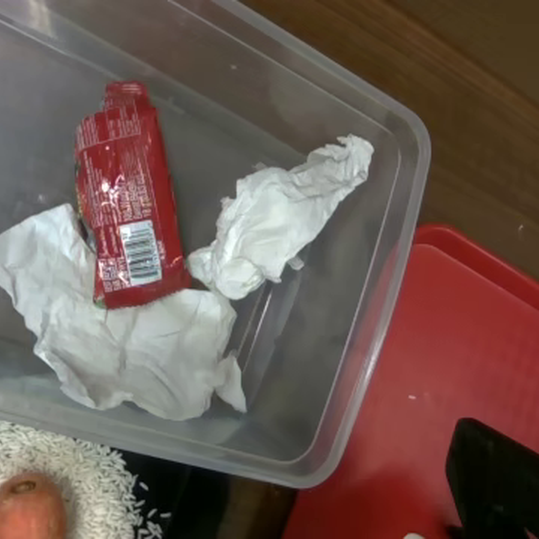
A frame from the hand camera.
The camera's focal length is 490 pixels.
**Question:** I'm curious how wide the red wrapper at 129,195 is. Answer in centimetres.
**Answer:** roughly 4.9 centimetres

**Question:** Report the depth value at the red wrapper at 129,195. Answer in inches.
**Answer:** roughly 9.8 inches

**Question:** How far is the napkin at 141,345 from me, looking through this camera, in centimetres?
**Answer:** roughly 26.3 centimetres

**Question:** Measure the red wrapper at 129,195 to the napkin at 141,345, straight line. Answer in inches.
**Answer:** roughly 3.2 inches

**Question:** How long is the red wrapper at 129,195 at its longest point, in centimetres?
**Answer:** roughly 11.6 centimetres

